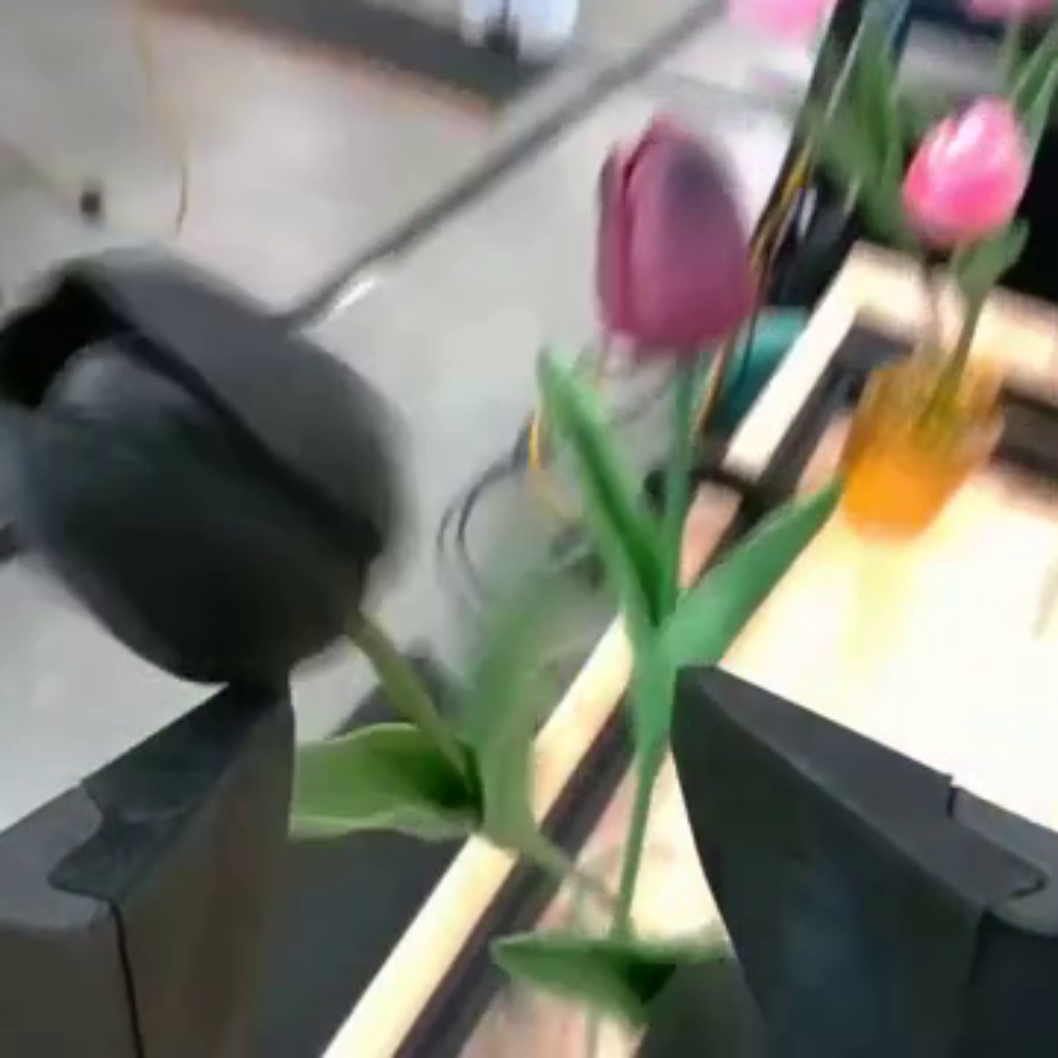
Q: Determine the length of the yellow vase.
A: I'd put the yellow vase at 10.4 cm.
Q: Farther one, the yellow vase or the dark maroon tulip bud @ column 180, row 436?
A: The yellow vase is the farther one.
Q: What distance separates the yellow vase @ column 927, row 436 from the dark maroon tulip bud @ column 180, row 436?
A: Straight line: 51.1 cm.
